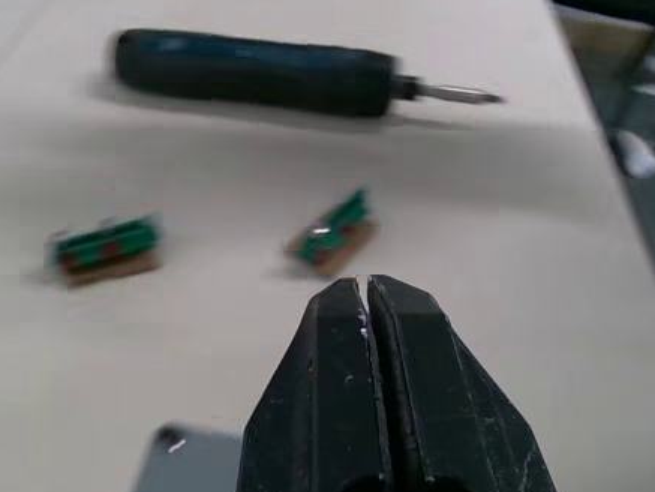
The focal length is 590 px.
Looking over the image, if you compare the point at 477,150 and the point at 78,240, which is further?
the point at 477,150

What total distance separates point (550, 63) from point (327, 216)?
268 mm

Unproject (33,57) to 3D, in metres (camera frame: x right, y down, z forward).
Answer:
(-0.195, -0.125, 0.382)

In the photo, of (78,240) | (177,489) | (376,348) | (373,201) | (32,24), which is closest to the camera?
(376,348)

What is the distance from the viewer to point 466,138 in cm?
36.9

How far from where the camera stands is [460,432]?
62mm

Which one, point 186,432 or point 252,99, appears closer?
point 186,432

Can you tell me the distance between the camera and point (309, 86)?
0.346 m

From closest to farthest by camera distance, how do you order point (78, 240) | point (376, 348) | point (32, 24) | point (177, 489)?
point (376, 348) → point (177, 489) → point (78, 240) → point (32, 24)

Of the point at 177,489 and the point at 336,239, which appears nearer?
the point at 177,489

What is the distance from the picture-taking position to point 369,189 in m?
0.325

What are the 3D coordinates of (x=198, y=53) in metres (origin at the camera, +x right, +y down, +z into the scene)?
(-0.075, -0.112, 0.340)

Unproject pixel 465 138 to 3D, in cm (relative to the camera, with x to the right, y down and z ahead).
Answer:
(8.6, -6.7, 36.9)

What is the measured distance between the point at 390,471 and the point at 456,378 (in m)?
0.014

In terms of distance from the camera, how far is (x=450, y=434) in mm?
62

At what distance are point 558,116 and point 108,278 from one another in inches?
12.08

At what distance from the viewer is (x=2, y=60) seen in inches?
14.85

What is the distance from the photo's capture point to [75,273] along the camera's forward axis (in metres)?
0.258

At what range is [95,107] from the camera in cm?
35.1

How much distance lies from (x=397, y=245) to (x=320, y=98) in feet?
0.360

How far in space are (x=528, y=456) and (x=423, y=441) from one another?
0.040 feet

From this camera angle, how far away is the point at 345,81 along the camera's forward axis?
13.58 inches
